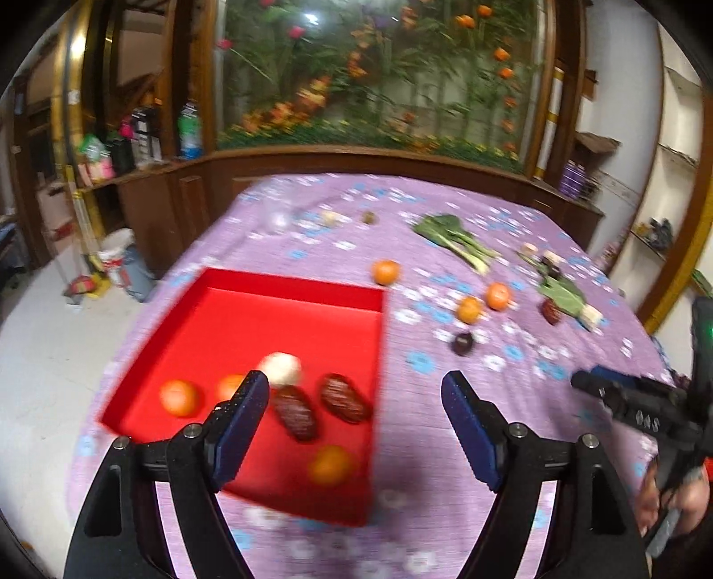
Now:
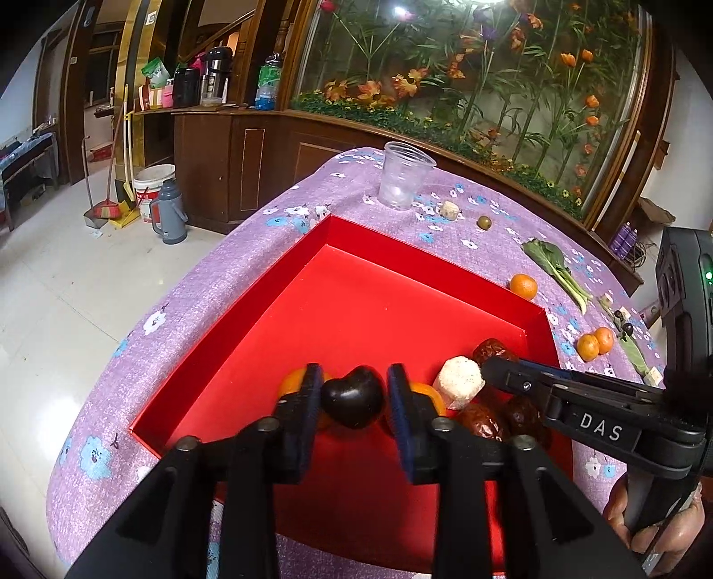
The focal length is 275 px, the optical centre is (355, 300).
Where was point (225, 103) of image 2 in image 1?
[160, 161]
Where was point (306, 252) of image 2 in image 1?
[191, 301]
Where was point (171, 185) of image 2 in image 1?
[132, 249]
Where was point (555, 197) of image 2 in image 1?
[489, 159]
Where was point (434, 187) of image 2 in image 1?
[327, 198]
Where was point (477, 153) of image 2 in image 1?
[399, 141]
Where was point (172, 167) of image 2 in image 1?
[128, 231]
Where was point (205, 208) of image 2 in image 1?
[167, 261]
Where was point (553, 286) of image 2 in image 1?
[442, 257]
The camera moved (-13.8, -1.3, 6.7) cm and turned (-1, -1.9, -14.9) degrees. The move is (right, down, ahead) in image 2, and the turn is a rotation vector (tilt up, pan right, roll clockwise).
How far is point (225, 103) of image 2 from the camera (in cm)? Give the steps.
Match in image 1: (160, 161)
Lens distortion: too large to triangulate
Depth by eye: about 105.4 cm
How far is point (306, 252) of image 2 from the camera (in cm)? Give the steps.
Match in image 1: (191, 301)
Lens distortion: too large to triangulate
Depth by eye: about 22.5 cm
